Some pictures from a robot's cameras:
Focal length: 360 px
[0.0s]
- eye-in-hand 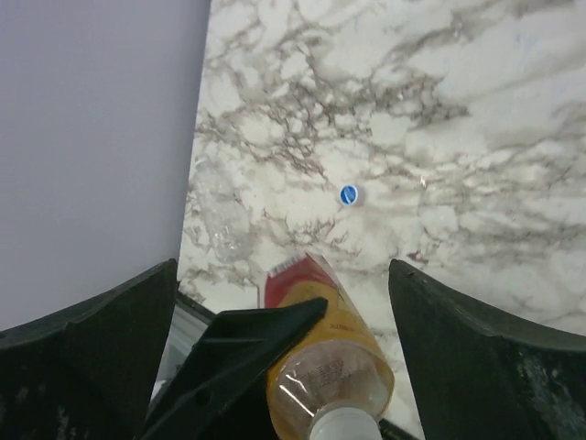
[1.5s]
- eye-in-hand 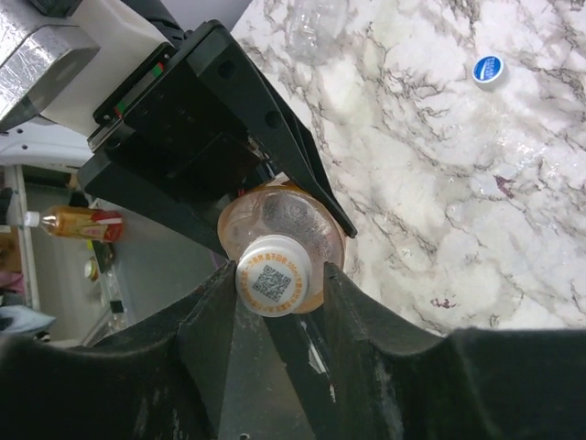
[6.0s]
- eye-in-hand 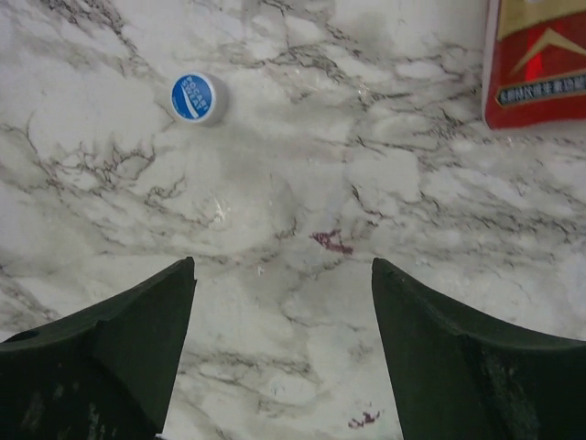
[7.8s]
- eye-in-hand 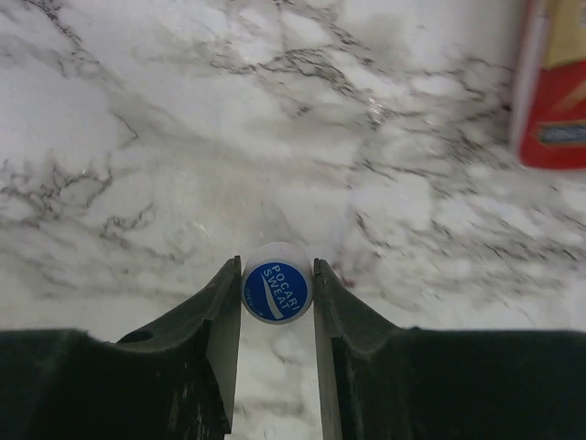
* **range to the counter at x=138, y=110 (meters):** 0.174
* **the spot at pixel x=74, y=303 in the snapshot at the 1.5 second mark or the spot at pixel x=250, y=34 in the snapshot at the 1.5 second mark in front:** spot at pixel x=250, y=34 in the snapshot at the 1.5 second mark
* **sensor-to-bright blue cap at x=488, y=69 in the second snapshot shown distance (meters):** 0.355
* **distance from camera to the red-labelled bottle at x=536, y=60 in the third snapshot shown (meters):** 0.129
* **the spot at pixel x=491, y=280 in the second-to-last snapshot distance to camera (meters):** 0.214
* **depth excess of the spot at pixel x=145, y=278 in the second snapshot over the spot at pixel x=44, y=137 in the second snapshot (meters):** 0.358
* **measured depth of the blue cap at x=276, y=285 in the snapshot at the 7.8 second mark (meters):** 0.132
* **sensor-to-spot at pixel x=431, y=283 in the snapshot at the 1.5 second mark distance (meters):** 0.387
